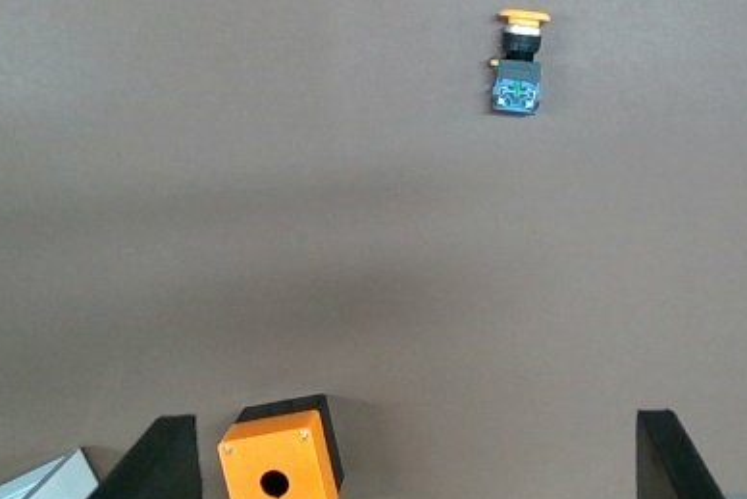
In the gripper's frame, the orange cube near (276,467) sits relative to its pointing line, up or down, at 21.7cm down.
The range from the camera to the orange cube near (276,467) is 55.3cm.
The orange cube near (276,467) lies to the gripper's left.
